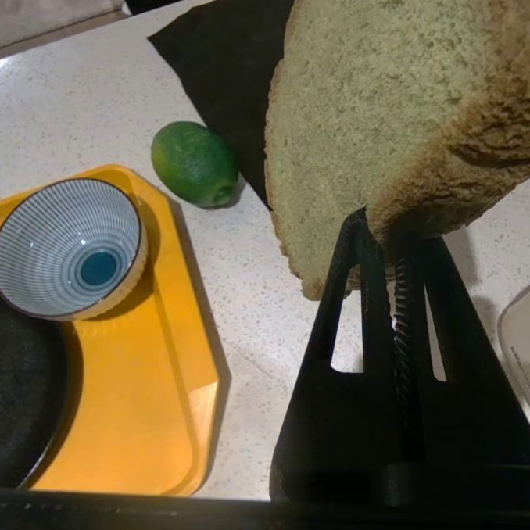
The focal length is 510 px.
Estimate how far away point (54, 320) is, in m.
0.392
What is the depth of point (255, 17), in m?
0.534
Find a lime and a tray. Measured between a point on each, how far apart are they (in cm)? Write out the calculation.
Lime: at (191, 155), depth ≈ 41.1 cm
Tray: at (136, 446), depth ≈ 37.1 cm
Offset in the image plane ≈ 22.4 cm
Depth offset = 41.1 − 37.1 = 4.0 cm
Total distance = √(offset in the image plane² + depth offset²) = √(22.4² + 4.0²) = 22.8 cm
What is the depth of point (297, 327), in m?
0.422
